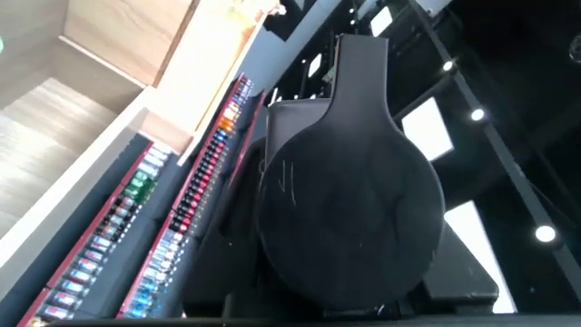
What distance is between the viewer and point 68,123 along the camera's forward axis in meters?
0.730

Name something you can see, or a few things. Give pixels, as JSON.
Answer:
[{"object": "flat black package", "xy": [345, 209]}]

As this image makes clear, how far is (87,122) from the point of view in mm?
764

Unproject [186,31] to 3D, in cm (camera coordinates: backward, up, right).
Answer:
(-71.8, 31.9, -24.7)

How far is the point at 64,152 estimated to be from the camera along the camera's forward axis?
0.689 m

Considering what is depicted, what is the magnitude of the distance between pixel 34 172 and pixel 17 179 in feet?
0.105

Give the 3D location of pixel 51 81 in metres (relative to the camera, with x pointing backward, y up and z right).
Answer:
(-0.761, 0.209, -0.616)

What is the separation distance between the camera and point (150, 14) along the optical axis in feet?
2.313

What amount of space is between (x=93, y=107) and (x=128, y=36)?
217 mm

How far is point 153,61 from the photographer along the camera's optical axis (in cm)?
78.1

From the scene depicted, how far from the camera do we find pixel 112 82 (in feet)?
2.694

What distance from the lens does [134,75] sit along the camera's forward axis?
814mm

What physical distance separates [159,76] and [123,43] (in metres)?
0.115

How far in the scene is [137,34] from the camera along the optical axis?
2.425 feet
